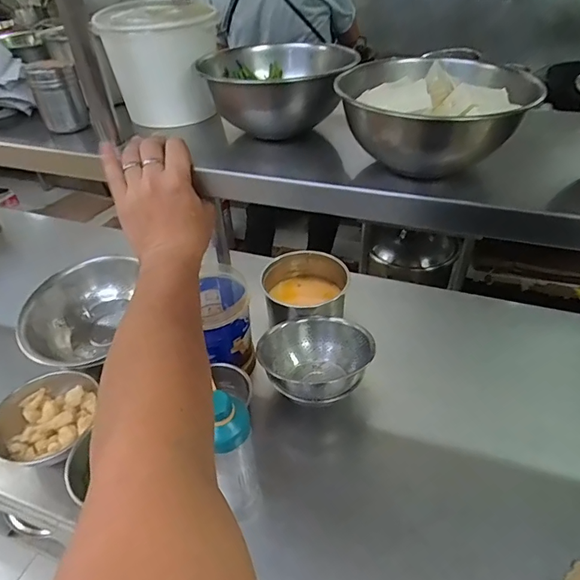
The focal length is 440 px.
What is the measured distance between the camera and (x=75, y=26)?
415 mm

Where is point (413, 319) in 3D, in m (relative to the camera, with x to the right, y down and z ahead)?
(0.289, 0.070, 1.020)

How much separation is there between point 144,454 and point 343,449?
0.572 meters

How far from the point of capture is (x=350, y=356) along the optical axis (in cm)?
78.5

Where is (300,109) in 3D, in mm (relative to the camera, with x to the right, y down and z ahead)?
(11, -187, 453)

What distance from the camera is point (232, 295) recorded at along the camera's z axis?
83.3 centimetres

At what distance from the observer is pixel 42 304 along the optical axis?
0.816 m

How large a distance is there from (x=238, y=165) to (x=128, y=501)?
399mm

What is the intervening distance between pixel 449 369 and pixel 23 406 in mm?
860

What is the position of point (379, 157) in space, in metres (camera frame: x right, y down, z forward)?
(0.081, -0.119, 0.393)

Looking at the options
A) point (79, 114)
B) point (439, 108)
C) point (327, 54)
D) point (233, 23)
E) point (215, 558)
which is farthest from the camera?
point (233, 23)

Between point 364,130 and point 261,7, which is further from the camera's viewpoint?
point 261,7

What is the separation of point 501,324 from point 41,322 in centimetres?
93.2

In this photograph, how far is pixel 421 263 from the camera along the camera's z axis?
1.735 meters

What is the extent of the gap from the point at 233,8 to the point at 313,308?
3.860 feet

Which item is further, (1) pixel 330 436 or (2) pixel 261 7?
(2) pixel 261 7

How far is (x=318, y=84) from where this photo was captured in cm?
42.9

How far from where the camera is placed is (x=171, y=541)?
185 mm

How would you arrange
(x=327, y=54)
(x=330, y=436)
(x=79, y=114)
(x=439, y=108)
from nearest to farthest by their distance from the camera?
(x=439, y=108)
(x=327, y=54)
(x=79, y=114)
(x=330, y=436)

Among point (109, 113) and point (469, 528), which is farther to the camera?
point (469, 528)

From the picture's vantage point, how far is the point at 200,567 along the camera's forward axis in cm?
18.4

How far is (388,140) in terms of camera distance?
1.224ft

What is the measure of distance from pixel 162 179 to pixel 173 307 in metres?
0.147
